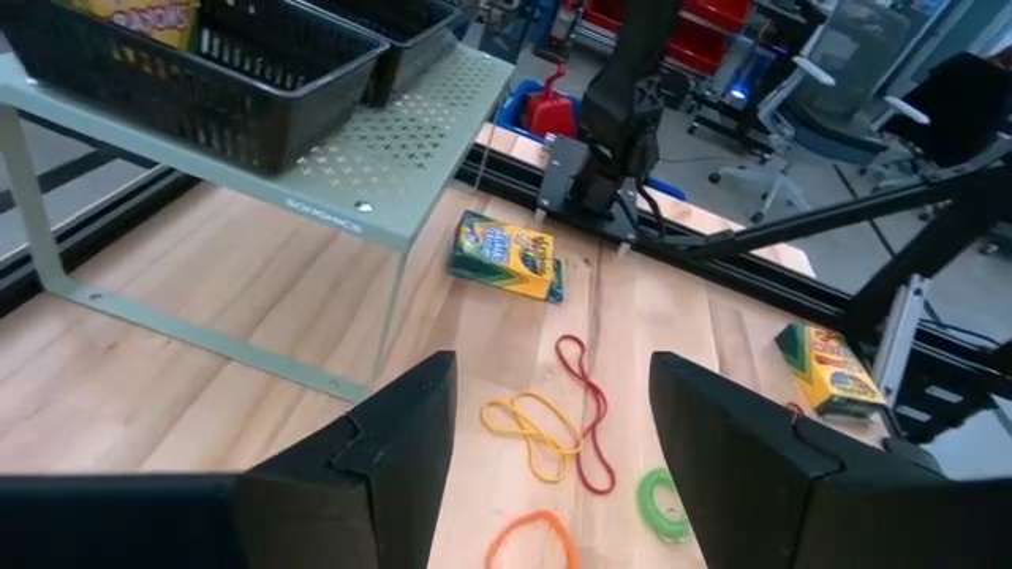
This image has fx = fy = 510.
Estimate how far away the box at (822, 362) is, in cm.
50.1
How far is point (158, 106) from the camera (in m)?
0.239
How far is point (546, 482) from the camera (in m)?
0.357
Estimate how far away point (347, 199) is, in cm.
26.6
